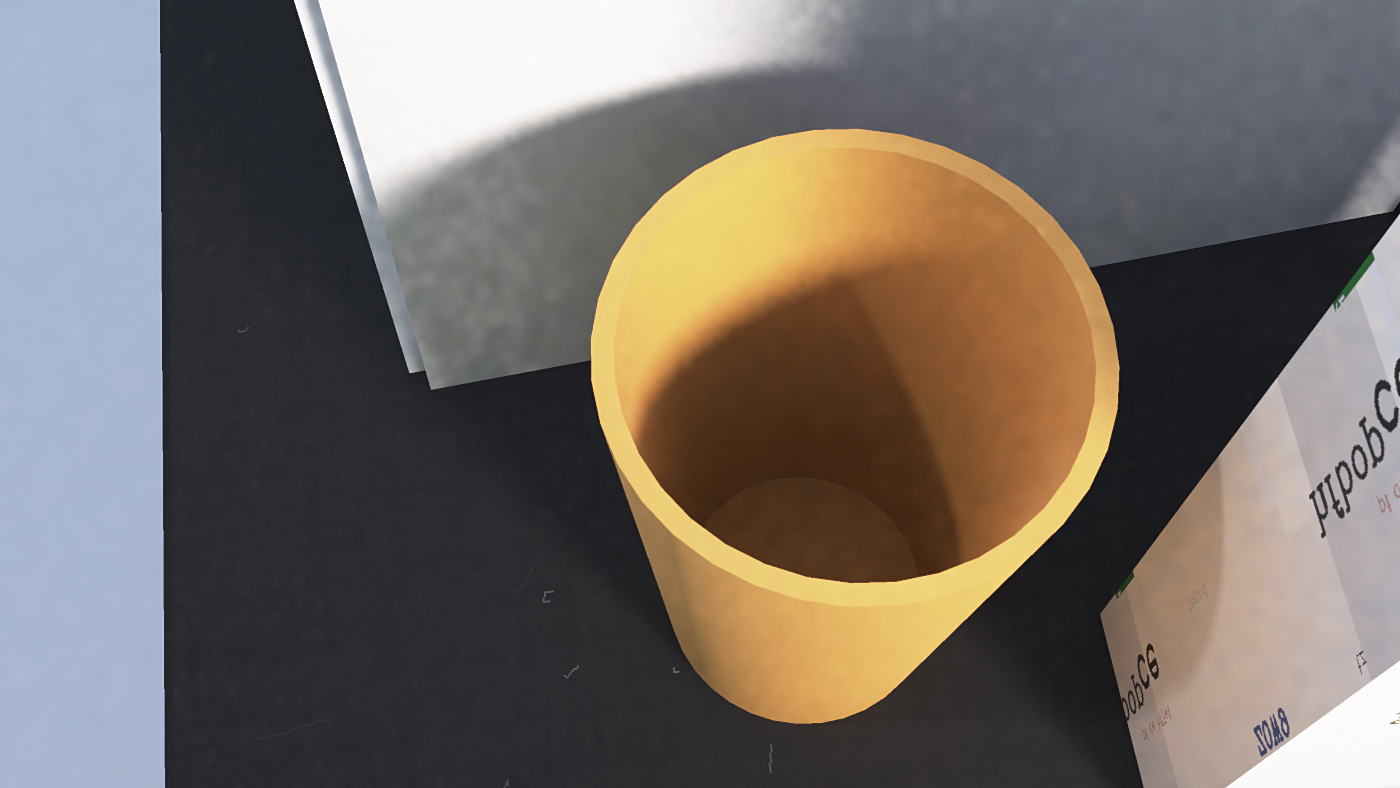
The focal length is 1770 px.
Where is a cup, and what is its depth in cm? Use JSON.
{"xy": [845, 406], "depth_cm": 30.1}
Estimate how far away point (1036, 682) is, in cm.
31.4
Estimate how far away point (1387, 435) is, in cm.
19.8
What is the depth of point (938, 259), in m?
0.26
